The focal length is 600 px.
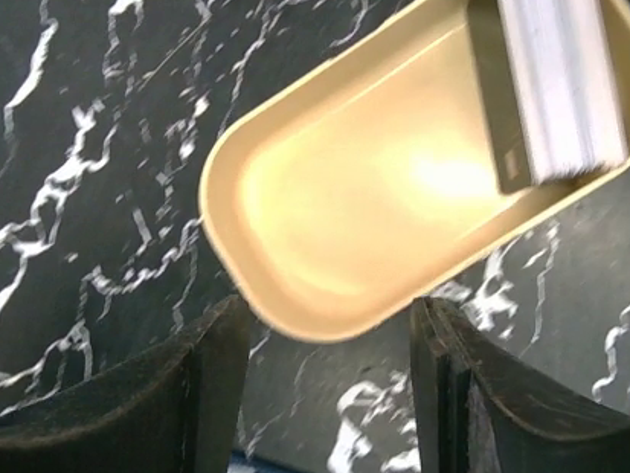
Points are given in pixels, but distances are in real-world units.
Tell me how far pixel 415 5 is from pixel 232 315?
166 mm

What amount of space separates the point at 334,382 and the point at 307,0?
18.5 cm

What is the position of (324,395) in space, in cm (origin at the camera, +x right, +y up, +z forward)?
(0.5, -7.7, 29.1)

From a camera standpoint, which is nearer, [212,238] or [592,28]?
[592,28]

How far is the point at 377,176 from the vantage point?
0.924ft

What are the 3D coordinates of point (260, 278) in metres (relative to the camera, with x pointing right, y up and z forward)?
(-0.024, -0.019, 0.275)

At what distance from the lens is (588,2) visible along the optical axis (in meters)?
0.21

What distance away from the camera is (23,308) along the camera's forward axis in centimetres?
32.2

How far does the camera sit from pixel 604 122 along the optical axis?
21.1 centimetres

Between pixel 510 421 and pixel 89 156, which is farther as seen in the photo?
pixel 89 156

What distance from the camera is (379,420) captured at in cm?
28.6

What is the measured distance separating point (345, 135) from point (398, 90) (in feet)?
0.11

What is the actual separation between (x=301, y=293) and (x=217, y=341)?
0.567 feet

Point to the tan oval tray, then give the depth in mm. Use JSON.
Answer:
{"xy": [360, 189], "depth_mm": 284}

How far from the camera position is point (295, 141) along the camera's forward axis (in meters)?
0.29

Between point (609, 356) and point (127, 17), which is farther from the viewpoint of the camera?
point (127, 17)

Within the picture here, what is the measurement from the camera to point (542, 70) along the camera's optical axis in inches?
8.44

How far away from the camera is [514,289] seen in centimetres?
27.3
